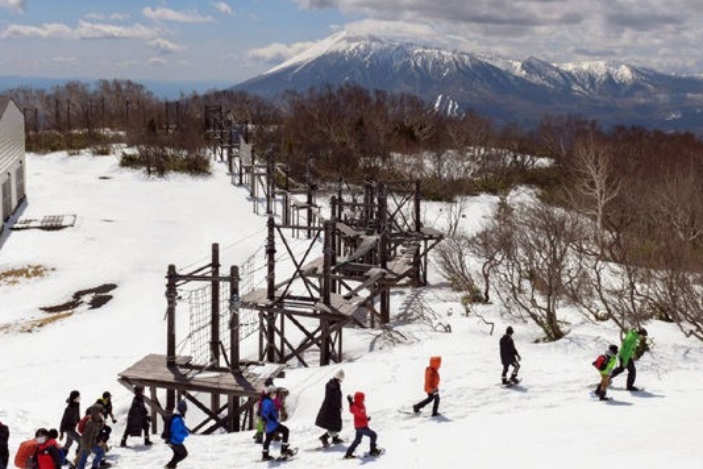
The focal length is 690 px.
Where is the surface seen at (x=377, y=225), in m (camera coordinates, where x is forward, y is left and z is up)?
(28.08, -1.03, 0.38)

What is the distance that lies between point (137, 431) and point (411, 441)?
5.90 metres

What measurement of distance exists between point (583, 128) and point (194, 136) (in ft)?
147

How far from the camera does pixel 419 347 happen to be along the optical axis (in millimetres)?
20562

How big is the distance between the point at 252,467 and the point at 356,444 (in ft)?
6.66

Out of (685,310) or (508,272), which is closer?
(685,310)

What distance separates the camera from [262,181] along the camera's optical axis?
46.5 metres

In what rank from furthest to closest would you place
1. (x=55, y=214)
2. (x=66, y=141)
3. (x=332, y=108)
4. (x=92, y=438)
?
(x=332, y=108), (x=66, y=141), (x=55, y=214), (x=92, y=438)

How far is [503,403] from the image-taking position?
49.7ft

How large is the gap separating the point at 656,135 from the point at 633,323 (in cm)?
5835

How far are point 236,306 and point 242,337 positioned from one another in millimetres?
6381

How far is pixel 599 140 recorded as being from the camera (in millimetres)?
61178

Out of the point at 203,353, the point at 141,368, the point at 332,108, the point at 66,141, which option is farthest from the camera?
the point at 332,108

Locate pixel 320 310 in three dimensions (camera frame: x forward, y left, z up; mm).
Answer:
(20734, 925, -2211)

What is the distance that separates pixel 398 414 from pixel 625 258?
449 inches

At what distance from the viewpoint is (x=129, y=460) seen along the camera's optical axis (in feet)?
46.1

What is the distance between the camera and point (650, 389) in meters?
15.2

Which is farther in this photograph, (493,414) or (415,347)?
(415,347)

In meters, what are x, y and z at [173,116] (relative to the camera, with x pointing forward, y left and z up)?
(78.23, 20.52, 13.58)

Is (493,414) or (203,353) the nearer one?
(493,414)

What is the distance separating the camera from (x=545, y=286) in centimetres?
2183

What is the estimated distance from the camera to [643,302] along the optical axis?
20.8 meters

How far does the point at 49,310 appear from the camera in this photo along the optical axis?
2670 centimetres
